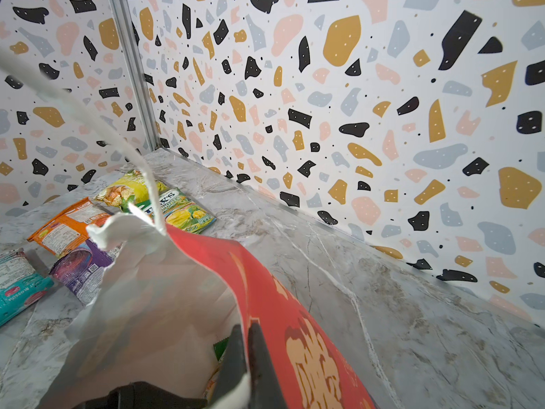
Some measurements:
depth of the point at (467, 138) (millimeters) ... 367
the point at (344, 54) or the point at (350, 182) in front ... point at (344, 54)
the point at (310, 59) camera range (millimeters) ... 419
